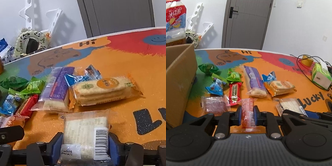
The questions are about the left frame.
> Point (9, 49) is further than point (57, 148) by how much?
about 1.6 meters
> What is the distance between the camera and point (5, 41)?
about 1.9 meters
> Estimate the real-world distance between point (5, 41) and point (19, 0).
about 0.6 meters
